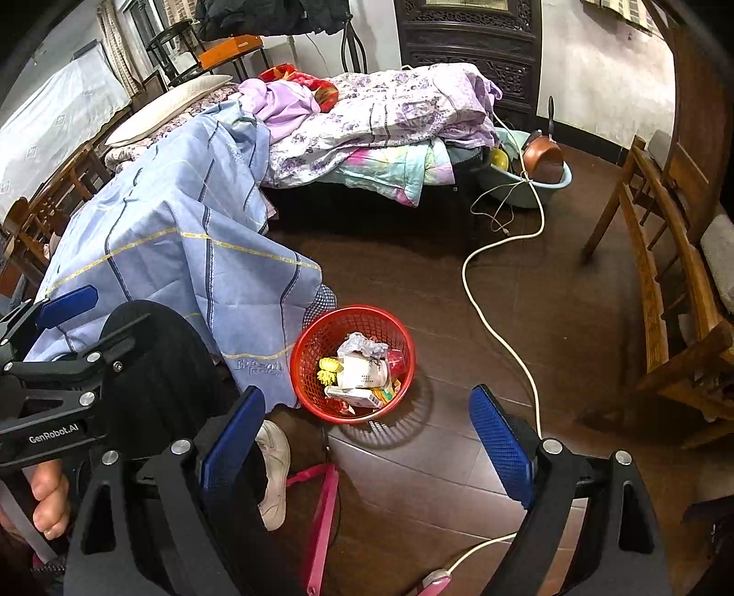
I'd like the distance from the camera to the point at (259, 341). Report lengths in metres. The camera is 0.368 metres from the point at (259, 341).
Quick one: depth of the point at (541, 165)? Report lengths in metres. 0.660 metres, roughly.
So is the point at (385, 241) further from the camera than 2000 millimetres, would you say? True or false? false
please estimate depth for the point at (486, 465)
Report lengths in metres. 0.483 metres, roughly.
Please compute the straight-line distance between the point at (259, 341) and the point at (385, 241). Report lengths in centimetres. That's roughly 54.8 centimetres.
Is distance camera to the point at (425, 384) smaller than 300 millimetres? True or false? false
